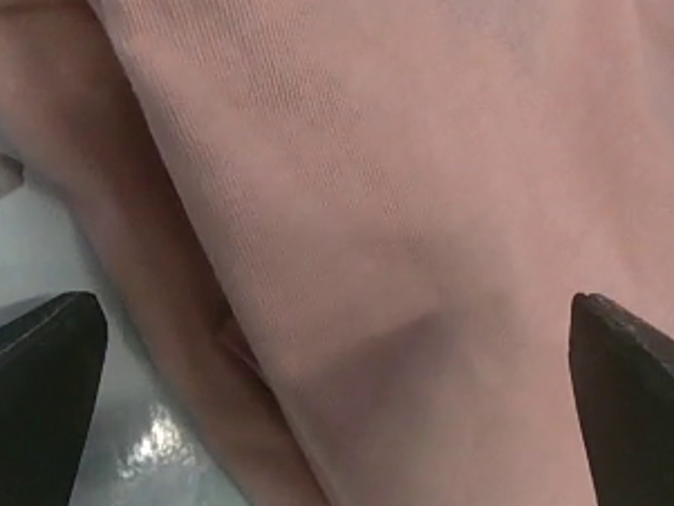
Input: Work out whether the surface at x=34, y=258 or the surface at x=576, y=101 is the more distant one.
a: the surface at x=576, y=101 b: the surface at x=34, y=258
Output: a
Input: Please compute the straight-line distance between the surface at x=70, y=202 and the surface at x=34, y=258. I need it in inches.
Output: 0.4 inches
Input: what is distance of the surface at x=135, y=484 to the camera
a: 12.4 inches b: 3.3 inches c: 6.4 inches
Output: c
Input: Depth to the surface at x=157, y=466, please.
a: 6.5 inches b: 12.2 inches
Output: a
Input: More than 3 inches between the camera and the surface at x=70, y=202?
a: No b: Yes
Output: b
